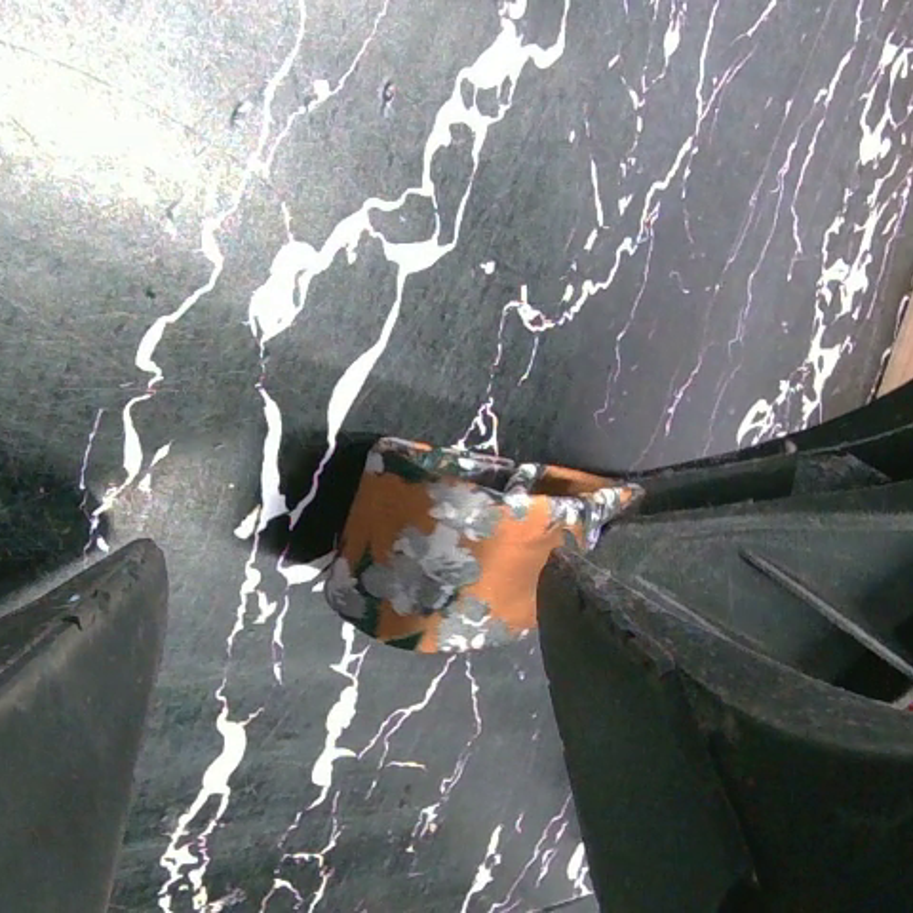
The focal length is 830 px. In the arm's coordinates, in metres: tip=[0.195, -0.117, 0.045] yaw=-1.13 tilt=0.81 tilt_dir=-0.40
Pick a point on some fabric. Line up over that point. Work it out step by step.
Fabric: at (463, 514)
Going straight down, the gripper lands at: (250, 502)
Error right in the image ≈ 0.029 m
Error up in the image ≈ 0.002 m
Image right, in the arm's axes = (cos(yaw), sin(yaw)) = (cos(-1.13), sin(-1.13)) = (0.427, -0.904)
Image up, in the arm's axes = (-sin(yaw), cos(yaw)) = (0.904, 0.427)
Move = error right · image right + error up · image up = 0.029 · (0.427, -0.904) + 0.002 · (0.904, 0.427) = (0.014, -0.025) m
Target = tip + move = (0.195, -0.117) + (0.014, -0.025) = (0.209, -0.142) m
Length of the move = √(0.014² + (-0.025)²) = 0.029 m
Already lined up (within 0.02 m)? 0.029 ≥ 0.02, so no
